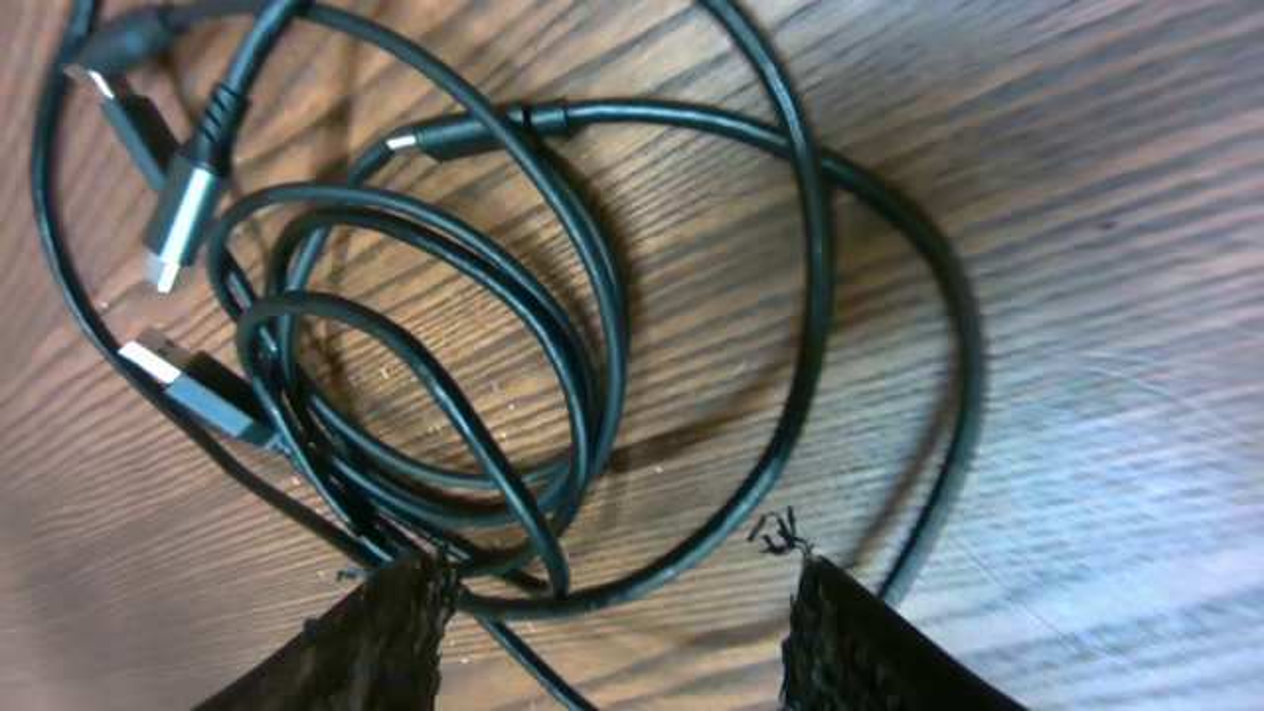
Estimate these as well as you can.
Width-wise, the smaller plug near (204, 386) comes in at 1.4 cm.
